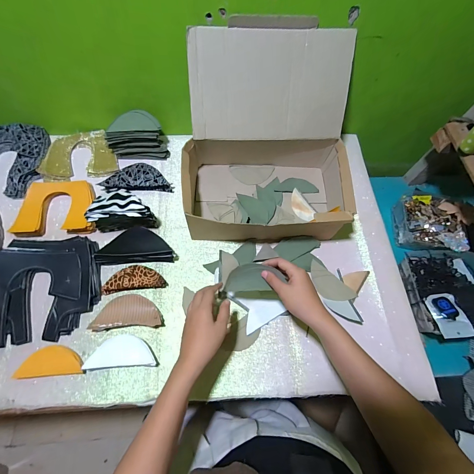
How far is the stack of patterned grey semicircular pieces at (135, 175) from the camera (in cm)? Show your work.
Endpoints: (98, 184), (172, 186)
Actual span ≈ 17.4 cm
Span in pixels = √((172 − 98)² + (186 − 184)²) = 74 px
Focal length ≈ 260 px
Distance = focal length × actual span / span in pixels = 260 × 17.4 / 74 = 61.1 cm
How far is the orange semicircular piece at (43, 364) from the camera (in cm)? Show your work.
Endpoints: (12, 376), (82, 370)
Actual span ≈ 12.3 cm
Span in pixels = √((82 − 12)² + (376 − 370)²) = 70 px
Distance = focal length × actual span / span in pixels = 260 × 12.3 / 70 = 45.7 cm
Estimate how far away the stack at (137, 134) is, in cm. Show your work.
Endpoints: (105, 134), (163, 134)
Actual span ≈ 14.1 cm
Span in pixels = 163 − 105 = 58 px
Distance = focal length × actual span / span in pixels = 260 × 14.1 / 58 = 63.2 cm
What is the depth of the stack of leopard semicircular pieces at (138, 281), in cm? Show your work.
Endpoints: (101, 290), (166, 282)
Actual span ≈ 13.1 cm
Span in pixels = √((166 − 101)² + (290 − 282)²) = 65 px
Distance = focal length × actual span / span in pixels = 260 × 13.1 / 65 = 52.4 cm
